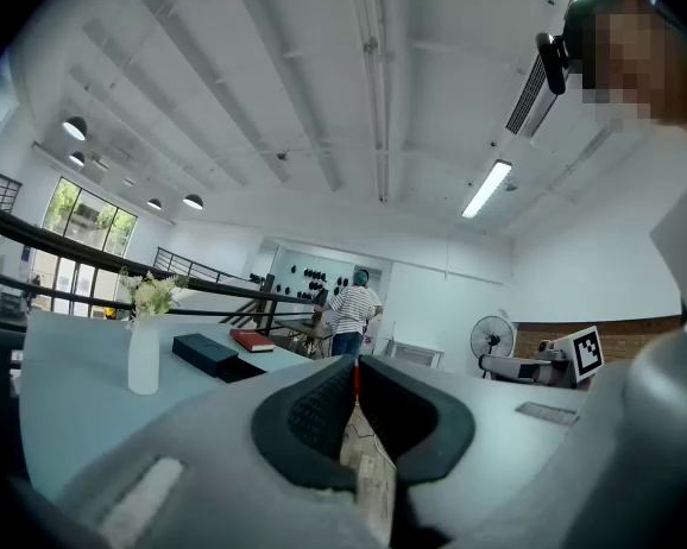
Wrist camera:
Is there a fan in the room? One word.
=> Yes
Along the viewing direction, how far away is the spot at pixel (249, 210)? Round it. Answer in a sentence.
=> Relative to the camera, the spot at pixel (249, 210) sits at a depth of 15 ft.
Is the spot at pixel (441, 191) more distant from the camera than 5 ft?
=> yes
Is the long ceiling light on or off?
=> The long ceiling light is on.
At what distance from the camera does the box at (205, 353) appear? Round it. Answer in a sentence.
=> From the look of it, the box at (205, 353) is 2 ft from the camera.
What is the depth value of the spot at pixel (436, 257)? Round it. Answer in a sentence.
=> The camera's distance to the spot at pixel (436, 257) comes out to 11 ft.
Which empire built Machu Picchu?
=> The Inca Empire
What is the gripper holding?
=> The gripper doesn't appear to be holding anything.
